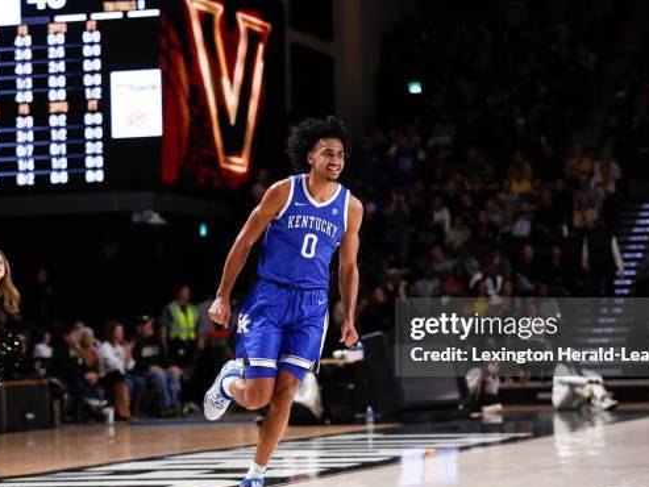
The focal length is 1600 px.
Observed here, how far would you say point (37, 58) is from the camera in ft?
61.3

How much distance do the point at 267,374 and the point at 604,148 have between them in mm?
17390

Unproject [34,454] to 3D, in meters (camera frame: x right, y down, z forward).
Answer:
(-2.52, 1.84, 13.91)

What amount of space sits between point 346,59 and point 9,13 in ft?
36.3

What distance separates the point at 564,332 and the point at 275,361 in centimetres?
1280

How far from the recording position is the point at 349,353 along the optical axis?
58.4 feet

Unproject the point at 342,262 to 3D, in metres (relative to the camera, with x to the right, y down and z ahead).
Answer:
(0.10, 0.10, 8.45)

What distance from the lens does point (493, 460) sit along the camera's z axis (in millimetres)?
11107

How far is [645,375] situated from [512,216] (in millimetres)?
3776

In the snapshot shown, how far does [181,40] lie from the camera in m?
20.3

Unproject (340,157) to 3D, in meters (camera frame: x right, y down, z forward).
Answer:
(0.08, -0.44, 8.16)

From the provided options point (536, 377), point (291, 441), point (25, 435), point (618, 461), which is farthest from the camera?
point (536, 377)

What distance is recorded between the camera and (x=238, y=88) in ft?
74.6

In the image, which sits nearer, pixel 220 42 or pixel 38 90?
pixel 38 90

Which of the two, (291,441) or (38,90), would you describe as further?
(38,90)

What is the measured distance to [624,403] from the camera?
20.4 m

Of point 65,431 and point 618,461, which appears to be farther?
point 65,431

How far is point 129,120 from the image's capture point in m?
19.2

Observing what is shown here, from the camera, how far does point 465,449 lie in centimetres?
1243

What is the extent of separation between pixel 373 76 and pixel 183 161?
909cm

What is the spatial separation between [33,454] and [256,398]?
6.34 meters

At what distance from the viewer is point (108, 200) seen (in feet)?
64.8

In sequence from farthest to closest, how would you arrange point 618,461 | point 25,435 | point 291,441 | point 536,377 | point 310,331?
point 536,377
point 25,435
point 291,441
point 618,461
point 310,331
